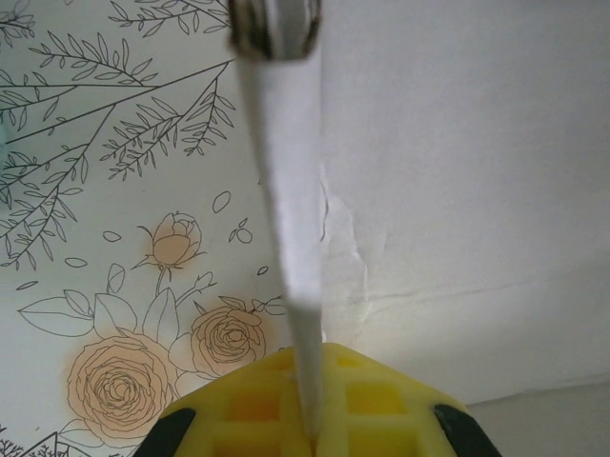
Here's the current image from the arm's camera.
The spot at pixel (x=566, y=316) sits 130 millimetres from the camera.
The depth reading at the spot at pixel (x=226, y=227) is 127 millimetres.
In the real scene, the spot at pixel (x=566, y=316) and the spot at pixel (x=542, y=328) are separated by 9 millimetres, point to point.
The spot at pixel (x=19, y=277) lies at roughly 128 millimetres from the camera.
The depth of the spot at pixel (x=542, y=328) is 130 millimetres.
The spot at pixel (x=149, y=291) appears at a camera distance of 129 millimetres.
